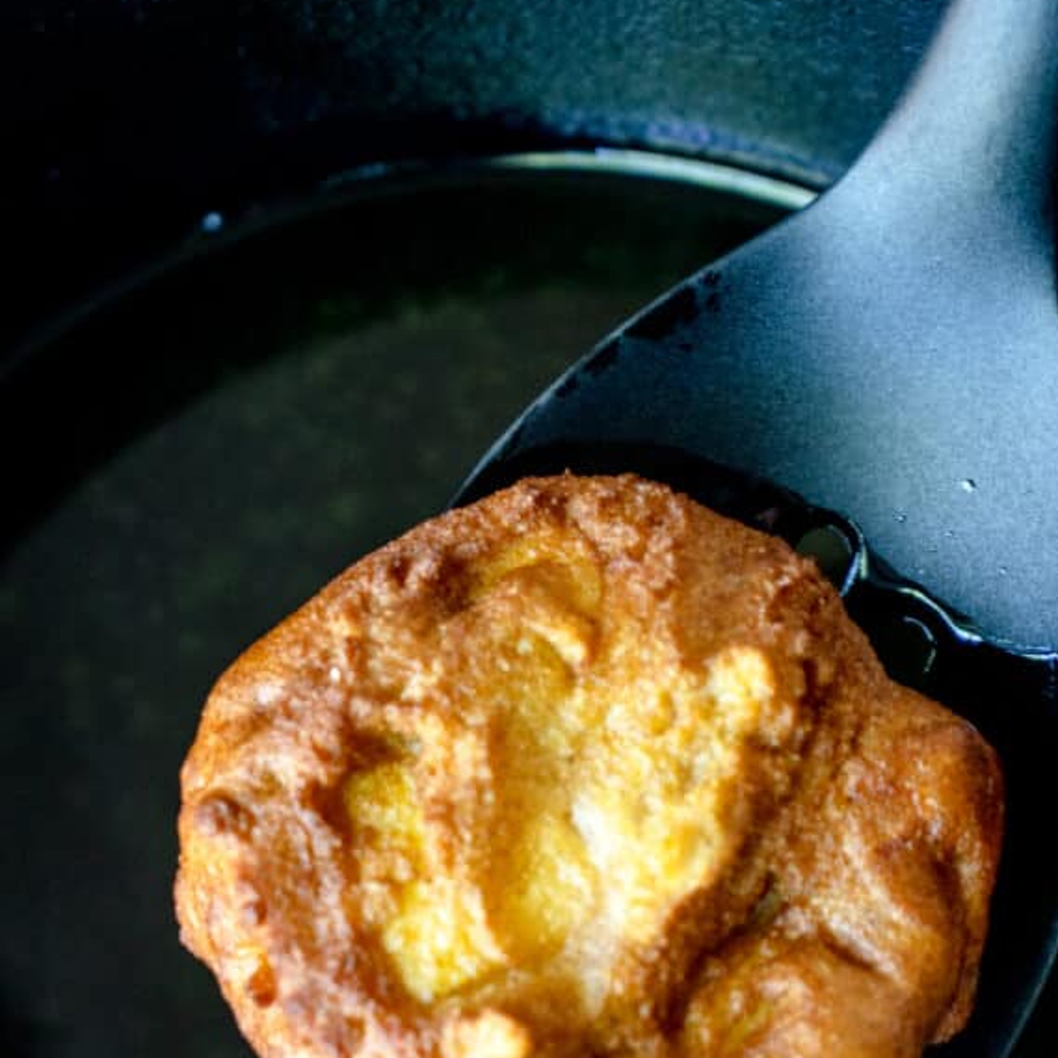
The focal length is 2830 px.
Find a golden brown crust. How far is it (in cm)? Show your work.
Position in the image: (582, 876)
Endpoints: (194, 744), (965, 1014)
Size in pixels = √((965 − 194)² + (1014 − 744)²) = 817 px
Actual size ≈ 8.5 cm
Distance from the camera = focal length × actual size ÷ size in pixels = 2830 × 8.5 ÷ 817 = 29.4 cm
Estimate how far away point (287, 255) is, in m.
0.375
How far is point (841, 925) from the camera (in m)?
0.299
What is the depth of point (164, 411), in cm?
37.1
